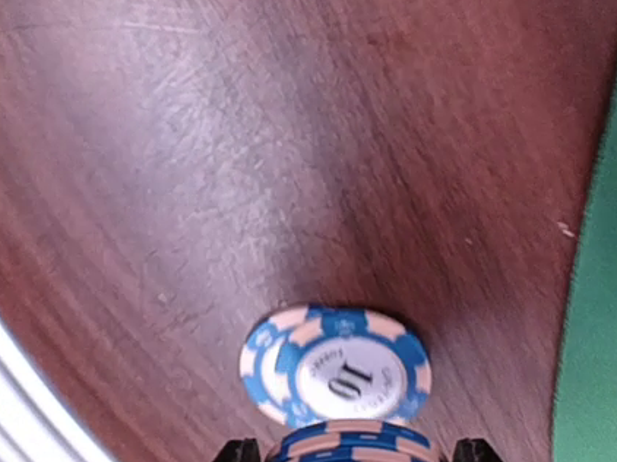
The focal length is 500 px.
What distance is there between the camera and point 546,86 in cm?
9.7

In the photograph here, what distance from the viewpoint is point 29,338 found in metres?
0.14

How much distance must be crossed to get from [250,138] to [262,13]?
1.09 inches

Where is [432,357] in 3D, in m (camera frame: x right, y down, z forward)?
(0.032, 0.033, 0.123)

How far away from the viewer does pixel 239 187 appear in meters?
0.11

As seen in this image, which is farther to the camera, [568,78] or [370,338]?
[370,338]

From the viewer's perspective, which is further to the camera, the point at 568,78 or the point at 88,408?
the point at 88,408

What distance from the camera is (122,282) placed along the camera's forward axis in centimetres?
12.7

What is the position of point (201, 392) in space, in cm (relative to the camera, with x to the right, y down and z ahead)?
(-3.1, 4.7, 13.6)

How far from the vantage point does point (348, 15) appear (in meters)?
0.10

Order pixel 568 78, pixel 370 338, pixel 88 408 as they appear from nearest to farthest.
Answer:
1. pixel 568 78
2. pixel 370 338
3. pixel 88 408

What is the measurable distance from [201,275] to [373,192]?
0.157 feet

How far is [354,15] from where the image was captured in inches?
3.81

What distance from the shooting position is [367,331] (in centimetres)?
11.7

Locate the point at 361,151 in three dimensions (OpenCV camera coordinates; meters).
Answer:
(0.012, -0.017, 0.107)

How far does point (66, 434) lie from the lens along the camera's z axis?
153 mm

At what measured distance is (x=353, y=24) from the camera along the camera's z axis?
0.10m

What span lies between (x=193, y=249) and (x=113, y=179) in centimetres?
2.7

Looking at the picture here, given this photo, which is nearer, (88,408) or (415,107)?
(415,107)

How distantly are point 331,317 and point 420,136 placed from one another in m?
0.05

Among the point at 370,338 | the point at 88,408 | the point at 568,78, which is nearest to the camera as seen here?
the point at 568,78

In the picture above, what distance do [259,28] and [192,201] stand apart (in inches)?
1.69

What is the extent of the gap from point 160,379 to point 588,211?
0.12m
